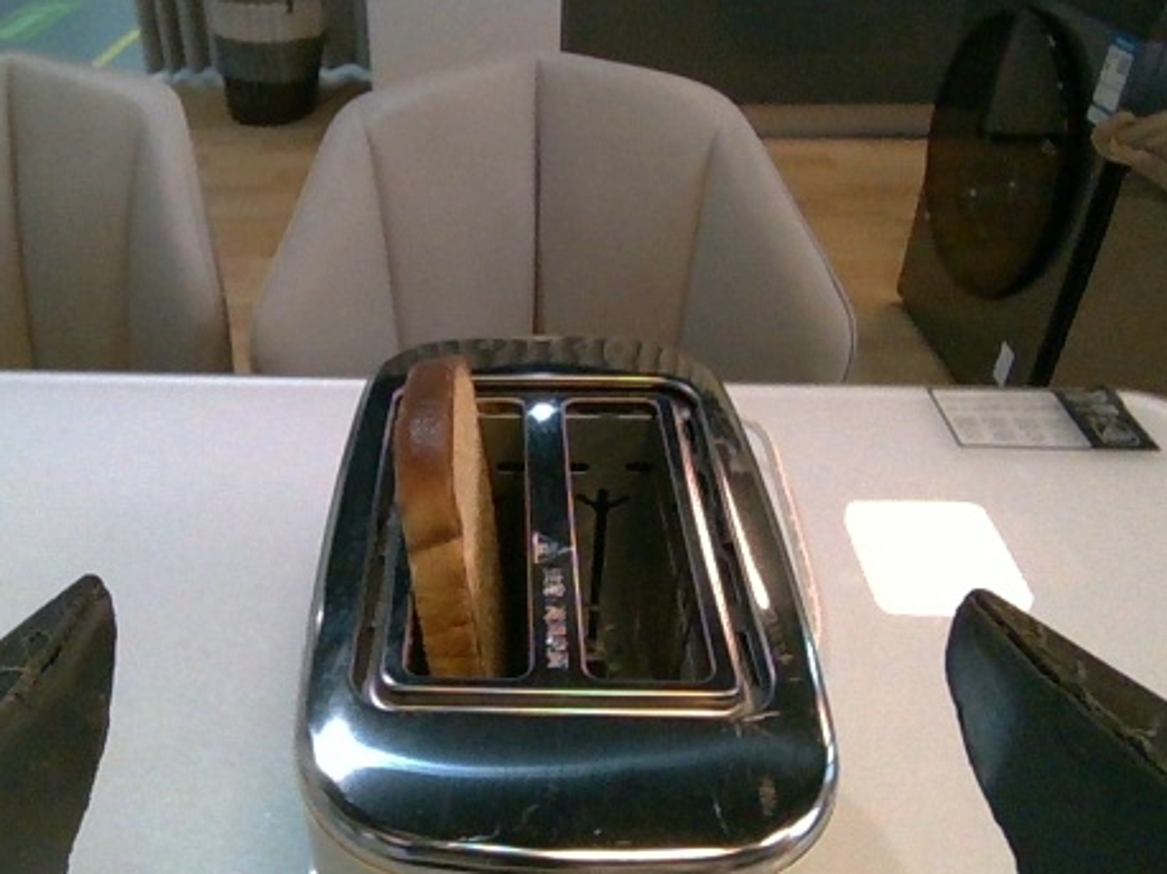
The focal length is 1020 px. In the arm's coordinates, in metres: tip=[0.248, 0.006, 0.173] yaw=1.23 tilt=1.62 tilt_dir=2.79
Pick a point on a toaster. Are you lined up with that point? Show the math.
Toaster: at (559, 620)
Going straight down, the gripper lands: below the image
Error right in the image ≈ 0.022 m
Error up in the image ≈ 0.165 m
Image right, in the arm's axes = (cos(yaw), sin(yaw)) = (cos(1.23), sin(1.23)) = (0.334, 0.942)
Image up, in the arm's axes = (-sin(yaw), cos(yaw)) = (-0.942, 0.334)
Move = error right × image right + error up × image up = 0.022 × (0.334, 0.942) + 0.165 × (-0.942, 0.334) = (-0.148, 0.076) m
Goal = tip + move = (0.248, 0.006) + (-0.148, 0.076) = (0.100, 0.082) m
Length of the move = √((-0.148)² + 0.076²) = 0.166 m
Lined up (within 0.02 m)? 0.166 ≥ 0.02, so no
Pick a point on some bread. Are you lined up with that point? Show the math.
Bread: at (447, 521)
Going straight down, the gripper lands: below the image
Error right in the image ≈ -0.011 m
Error up in the image ≈ 0.181 m
Image right, in the arm's axes = (cos(yaw), sin(yaw)) = (cos(1.23), sin(1.23)) = (0.334, 0.942)
Image up, in the arm's axes = (-sin(yaw), cos(yaw)) = (-0.942, 0.334)
Move = error right × image right + error up × image up = -0.011 × (0.334, 0.942) + 0.181 × (-0.942, 0.334) = (-0.174, 0.050) m
Goal = tip + move = (0.248, 0.006) + (-0.174, 0.050) = (0.074, 0.056) m
Length of the move = √((-0.174)² + 0.050²) = 0.181 m
Lined up (within 0.02 m)? 0.181 ≥ 0.02, so no
